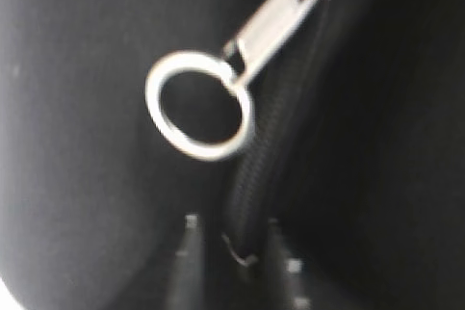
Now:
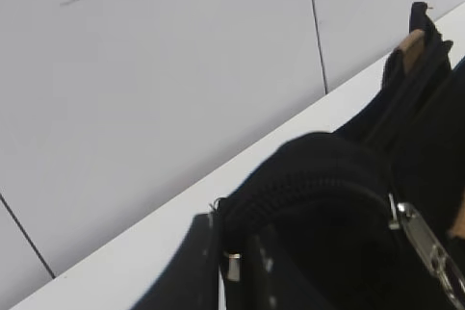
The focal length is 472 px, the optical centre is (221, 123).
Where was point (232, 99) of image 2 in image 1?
out of view
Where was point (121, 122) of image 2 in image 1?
out of view
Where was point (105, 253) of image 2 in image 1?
out of view
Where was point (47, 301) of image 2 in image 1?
out of view
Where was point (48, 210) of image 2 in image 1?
out of view
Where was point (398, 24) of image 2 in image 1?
out of view
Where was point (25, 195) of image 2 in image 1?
out of view
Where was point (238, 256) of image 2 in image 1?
on the gripper
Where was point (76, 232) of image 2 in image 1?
out of view
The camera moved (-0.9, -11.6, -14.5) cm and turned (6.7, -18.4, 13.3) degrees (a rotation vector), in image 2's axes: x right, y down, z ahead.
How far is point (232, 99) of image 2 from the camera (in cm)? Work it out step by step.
Same point in image 1: out of view, so can't triangulate
Depth by eye ≈ 55.4 cm
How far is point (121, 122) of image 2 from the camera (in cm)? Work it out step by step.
Same point in image 1: out of view, so can't triangulate
Depth by eye ≈ 47.7 cm
